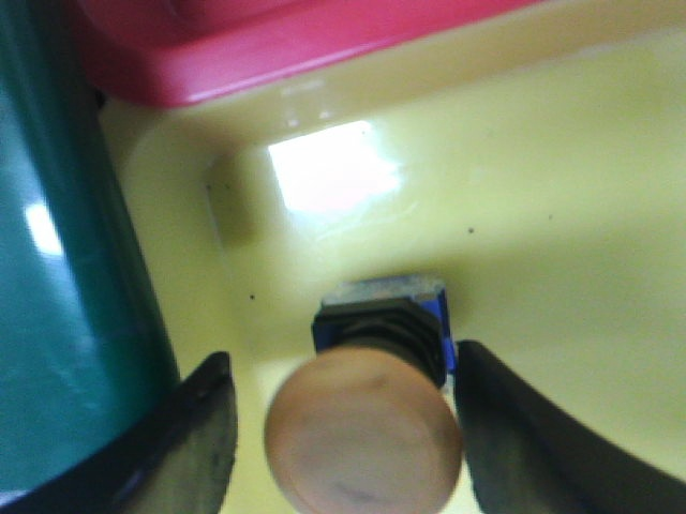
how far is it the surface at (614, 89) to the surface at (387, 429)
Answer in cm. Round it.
Around 12 centimetres
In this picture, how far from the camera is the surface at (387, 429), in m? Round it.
Around 0.10 metres
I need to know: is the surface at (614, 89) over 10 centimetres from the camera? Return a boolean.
True
